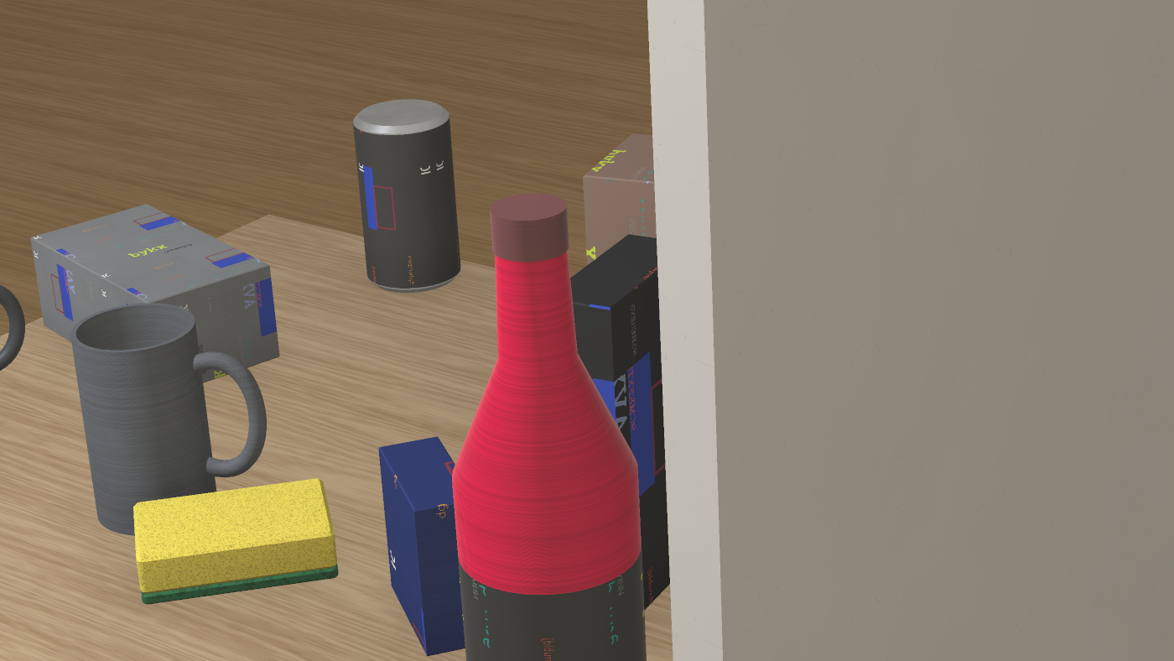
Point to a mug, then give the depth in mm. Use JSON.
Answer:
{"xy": [153, 408], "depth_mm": 1282}

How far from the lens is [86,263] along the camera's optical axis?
4.988 feet

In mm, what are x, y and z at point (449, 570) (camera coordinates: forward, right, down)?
(1163, -69, 120)

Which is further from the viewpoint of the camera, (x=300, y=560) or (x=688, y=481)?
(x=300, y=560)

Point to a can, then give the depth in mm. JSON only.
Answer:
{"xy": [407, 195], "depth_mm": 1588}

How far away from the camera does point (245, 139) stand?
13.170 feet

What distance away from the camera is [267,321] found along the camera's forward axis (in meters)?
1.516

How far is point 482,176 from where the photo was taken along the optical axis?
378.3 centimetres

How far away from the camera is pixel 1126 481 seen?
102.8cm

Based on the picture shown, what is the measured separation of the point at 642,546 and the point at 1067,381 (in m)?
0.308

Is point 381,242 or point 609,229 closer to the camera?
point 609,229

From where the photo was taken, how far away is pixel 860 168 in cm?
77.1

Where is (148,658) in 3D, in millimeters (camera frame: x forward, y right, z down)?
(1189, -224, 168)

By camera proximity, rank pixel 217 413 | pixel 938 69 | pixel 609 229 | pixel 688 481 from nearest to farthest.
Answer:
pixel 688 481 → pixel 938 69 → pixel 609 229 → pixel 217 413

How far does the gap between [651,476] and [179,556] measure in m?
0.256

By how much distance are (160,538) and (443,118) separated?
1.466ft

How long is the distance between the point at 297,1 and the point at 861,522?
4129 mm

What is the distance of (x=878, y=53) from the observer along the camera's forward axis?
76.5cm

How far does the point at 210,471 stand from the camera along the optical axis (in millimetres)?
1322
